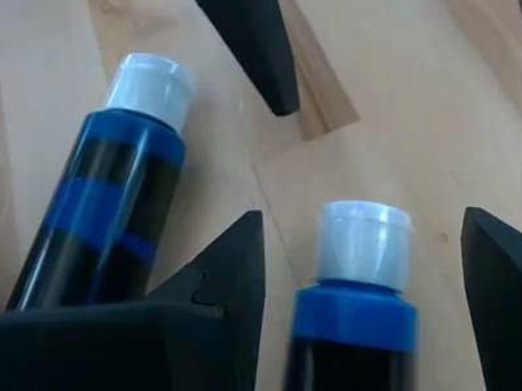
From where this photo was taken, how far away is the small blue paint bottle at (87, 266)? Use a full sentence. Along the camera's viewing axis, the small blue paint bottle at (87, 266) is 4.6 inches out.
Determine whether the white cap at (363, 227) is narrower than 2 inches. yes
How far into the scene is the white cap at (363, 227), counting from the camera? Use a full sentence. The depth at the white cap at (363, 227) is 4.5 inches.
